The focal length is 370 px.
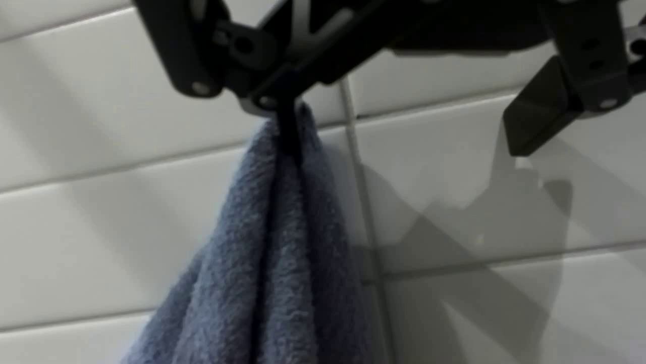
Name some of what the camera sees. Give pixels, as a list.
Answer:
- blue towel [287,253]
- tiled wall [91,248]

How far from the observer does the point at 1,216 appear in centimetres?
17.9
